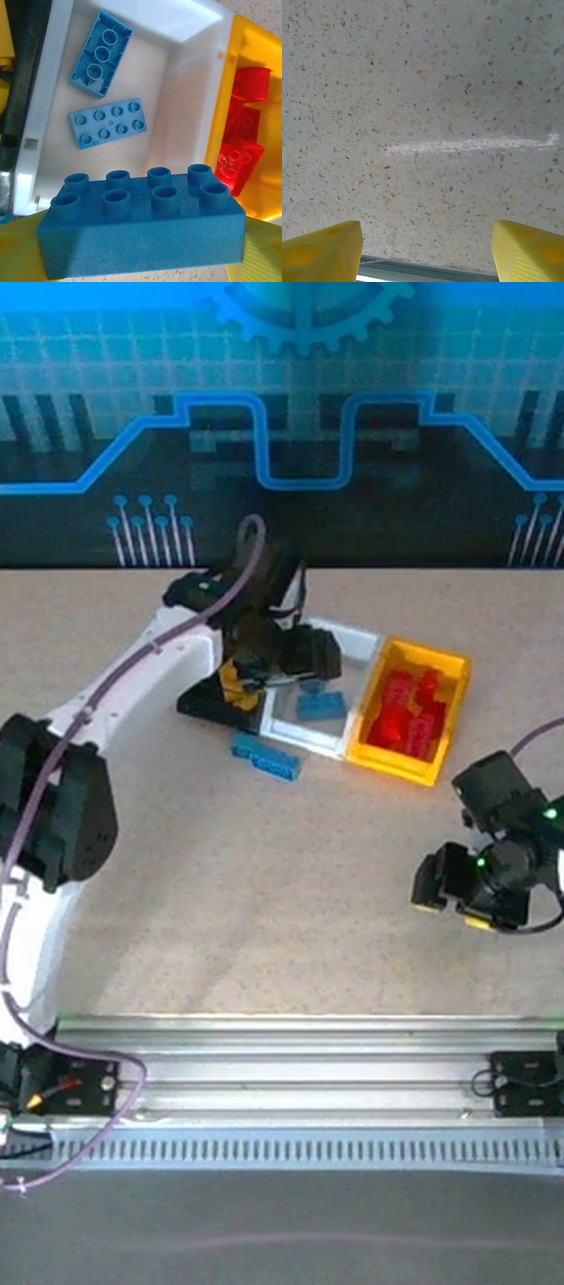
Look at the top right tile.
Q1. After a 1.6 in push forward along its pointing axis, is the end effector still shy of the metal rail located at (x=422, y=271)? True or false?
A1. True

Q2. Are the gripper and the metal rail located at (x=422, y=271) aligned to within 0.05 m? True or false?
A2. False

